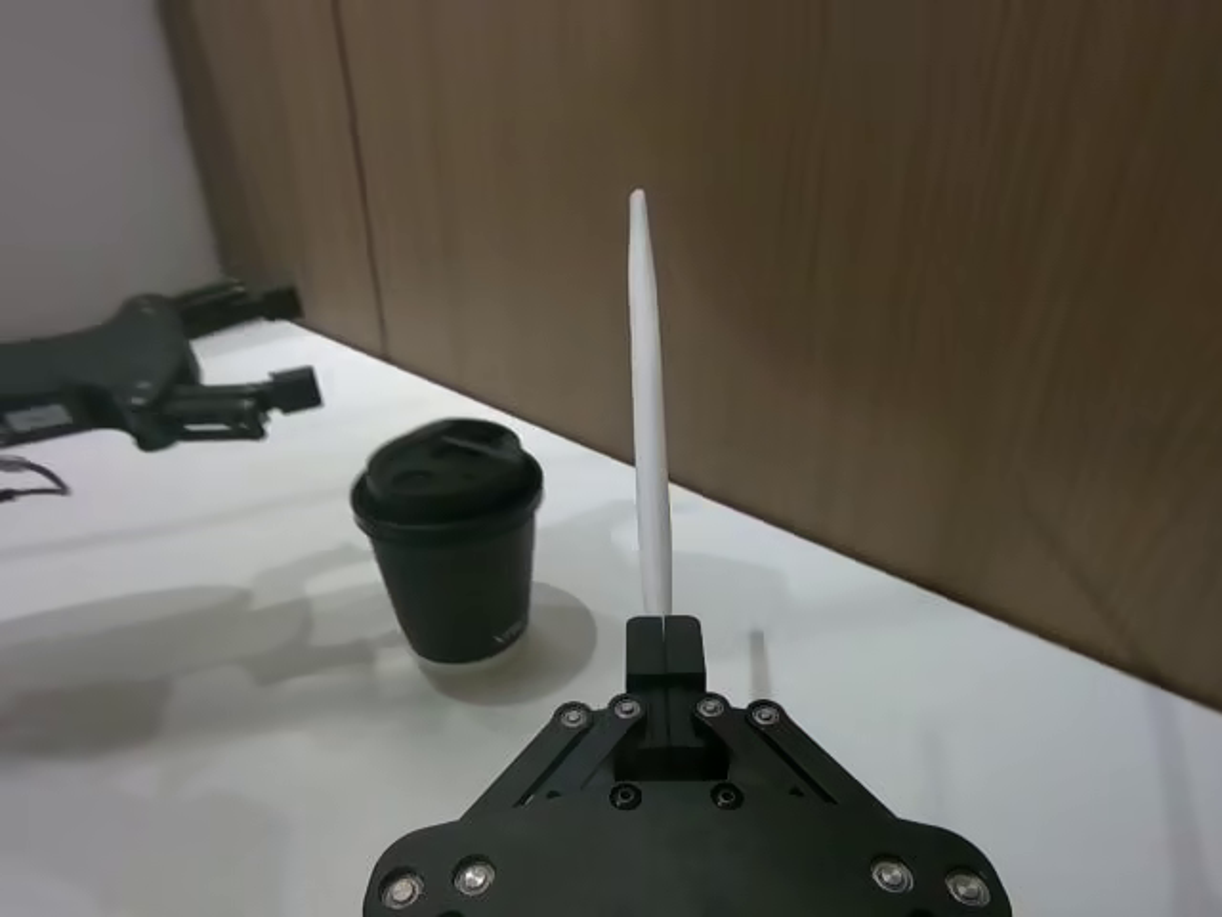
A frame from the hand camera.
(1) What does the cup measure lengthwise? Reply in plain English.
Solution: 11.4 centimetres, roughly.
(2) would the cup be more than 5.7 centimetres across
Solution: yes
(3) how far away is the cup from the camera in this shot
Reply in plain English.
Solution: 31.8 centimetres or so.
